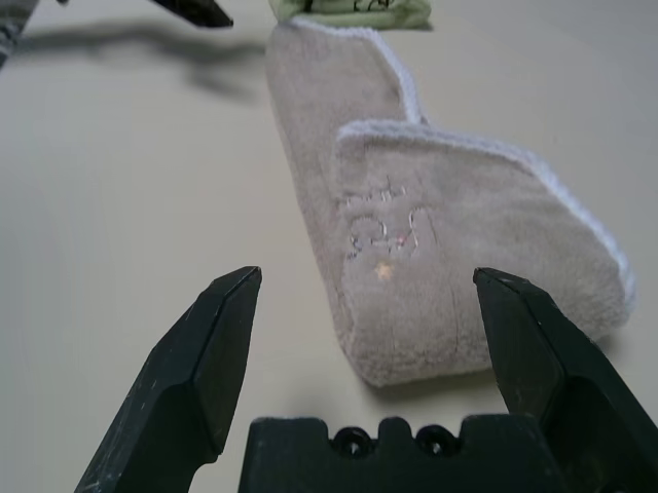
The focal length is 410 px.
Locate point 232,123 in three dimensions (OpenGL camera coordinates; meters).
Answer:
(-0.066, 0.090, -0.295)

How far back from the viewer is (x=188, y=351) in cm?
8.2

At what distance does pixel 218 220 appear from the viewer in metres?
0.229

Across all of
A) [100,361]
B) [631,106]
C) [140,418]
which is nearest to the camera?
[140,418]

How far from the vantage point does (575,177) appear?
0.286m

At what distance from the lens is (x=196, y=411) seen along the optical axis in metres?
0.080

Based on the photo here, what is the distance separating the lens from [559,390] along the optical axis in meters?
0.076

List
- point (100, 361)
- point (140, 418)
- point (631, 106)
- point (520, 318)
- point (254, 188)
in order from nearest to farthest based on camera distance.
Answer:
point (140, 418), point (520, 318), point (100, 361), point (254, 188), point (631, 106)

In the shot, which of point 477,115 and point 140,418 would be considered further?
point 477,115

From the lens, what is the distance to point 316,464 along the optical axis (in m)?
0.057

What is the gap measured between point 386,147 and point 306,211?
0.188ft

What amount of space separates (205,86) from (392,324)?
262mm

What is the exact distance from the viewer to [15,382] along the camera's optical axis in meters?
0.162

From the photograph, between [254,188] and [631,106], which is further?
[631,106]

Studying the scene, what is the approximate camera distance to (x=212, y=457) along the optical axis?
0.088 m

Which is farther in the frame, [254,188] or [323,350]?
[254,188]

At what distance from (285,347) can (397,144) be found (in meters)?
0.128

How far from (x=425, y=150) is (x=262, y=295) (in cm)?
12.1

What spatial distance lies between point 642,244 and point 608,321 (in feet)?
0.353

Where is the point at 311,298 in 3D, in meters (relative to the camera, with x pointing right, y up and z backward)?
(-0.006, -0.025, -0.200)

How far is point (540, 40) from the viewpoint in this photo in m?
0.459

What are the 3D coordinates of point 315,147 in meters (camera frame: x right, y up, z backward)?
(-0.006, 0.066, -0.268)
